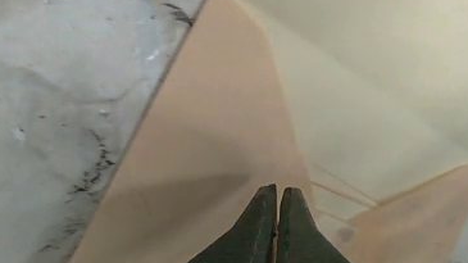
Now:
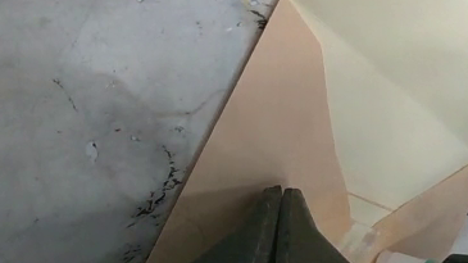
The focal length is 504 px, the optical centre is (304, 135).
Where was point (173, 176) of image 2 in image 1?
[106, 157]
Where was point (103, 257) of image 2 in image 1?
[45, 229]
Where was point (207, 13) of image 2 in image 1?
[117, 9]
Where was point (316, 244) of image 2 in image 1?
on the gripper
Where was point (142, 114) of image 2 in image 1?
[65, 102]
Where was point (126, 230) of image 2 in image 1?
[64, 205]
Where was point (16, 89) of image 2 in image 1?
out of view
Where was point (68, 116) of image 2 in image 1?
out of view
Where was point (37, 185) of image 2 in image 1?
out of view
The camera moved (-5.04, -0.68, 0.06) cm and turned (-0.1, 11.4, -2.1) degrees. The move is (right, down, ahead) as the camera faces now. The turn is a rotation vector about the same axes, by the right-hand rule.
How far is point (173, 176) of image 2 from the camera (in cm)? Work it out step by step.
Match in image 1: (106, 157)
Lens distortion: small
Without the rotation = (106, 157) rotated by (0.1, -11.4, 2.1) degrees = (-22, 148)
Shift in x = -22 - 173 = -195 px
Pixels from centre = -22 - 304 = -326 px
Depth = (focal length * move right - pixels from centre * move ahead) / shift = (504 * (-5.04) - (-326) * 0.06) / (-195) = (-2540.16 - (-19.56)) / (-195) = -2520.6 / (-195) = 12.9 cm
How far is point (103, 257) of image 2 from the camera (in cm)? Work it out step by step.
Match in image 1: (45, 229)
Lens distortion: small
Without the rotation = (45, 229) rotated by (0.1, -11.4, 2.1) degrees = (-102, 228)
Shift in x = -102 - 103 = -205 px
Pixels from centre = -102 - 304 = -406 px
Depth = (focal length * move right - pixels from centre * move ahead) / shift = (504 * (-5.04) - (-406) * 0.06) / (-205) = (-2540.16 - (-24.36)) / (-205) = -2515.8 / (-205) = 12.3 cm
